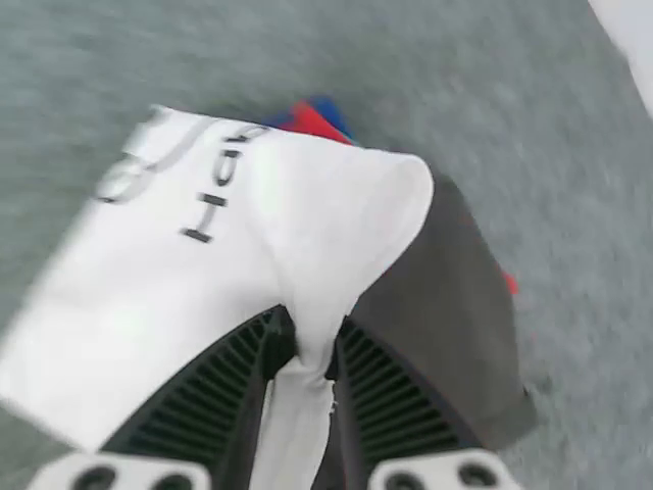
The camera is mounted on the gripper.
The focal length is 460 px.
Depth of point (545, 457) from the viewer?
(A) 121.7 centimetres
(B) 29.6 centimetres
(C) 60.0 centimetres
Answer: B
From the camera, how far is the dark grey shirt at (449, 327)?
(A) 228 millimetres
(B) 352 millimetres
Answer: A
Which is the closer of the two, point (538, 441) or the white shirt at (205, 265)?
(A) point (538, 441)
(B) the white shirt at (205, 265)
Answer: B
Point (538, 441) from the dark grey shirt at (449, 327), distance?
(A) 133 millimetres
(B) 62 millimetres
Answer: A
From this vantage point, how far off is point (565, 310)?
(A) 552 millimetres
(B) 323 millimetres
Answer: B
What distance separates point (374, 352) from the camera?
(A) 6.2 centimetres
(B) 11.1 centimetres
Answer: B
